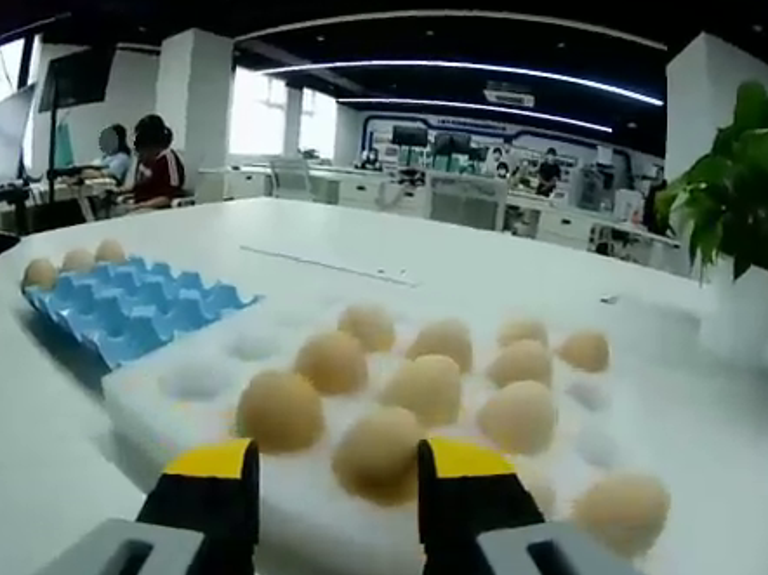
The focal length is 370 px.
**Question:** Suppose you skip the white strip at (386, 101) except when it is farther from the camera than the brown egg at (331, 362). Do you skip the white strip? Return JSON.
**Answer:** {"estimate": "no"}

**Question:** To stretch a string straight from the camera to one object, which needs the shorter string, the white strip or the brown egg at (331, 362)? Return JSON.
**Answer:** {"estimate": "the brown egg"}

